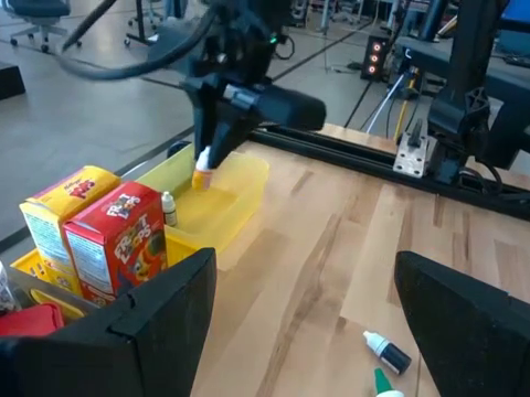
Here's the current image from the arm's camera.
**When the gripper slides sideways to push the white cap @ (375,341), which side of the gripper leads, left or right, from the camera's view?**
Right

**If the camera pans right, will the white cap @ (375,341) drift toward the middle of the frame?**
Yes

